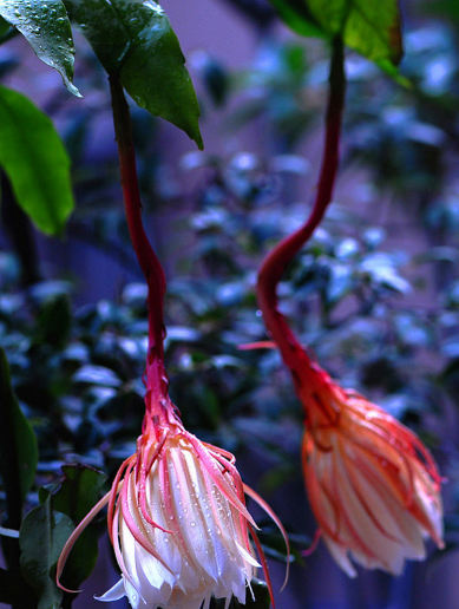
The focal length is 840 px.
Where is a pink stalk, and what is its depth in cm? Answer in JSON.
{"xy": [312, 222], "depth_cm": 43.3}
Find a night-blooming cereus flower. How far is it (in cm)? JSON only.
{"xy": [181, 521], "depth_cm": 34.4}
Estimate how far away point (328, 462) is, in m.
0.425
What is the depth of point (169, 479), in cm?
35.2
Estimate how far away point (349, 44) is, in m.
0.462
